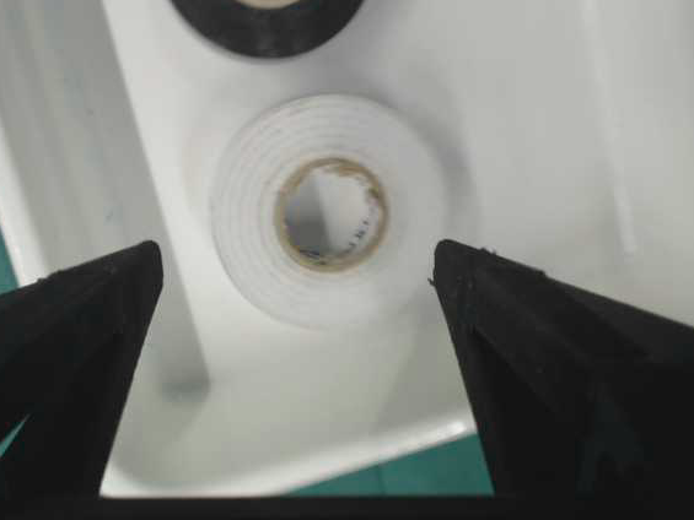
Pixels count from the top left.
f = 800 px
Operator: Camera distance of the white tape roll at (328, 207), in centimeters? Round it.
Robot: About 26 centimeters.
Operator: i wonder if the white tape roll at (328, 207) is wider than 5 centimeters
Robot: Yes.
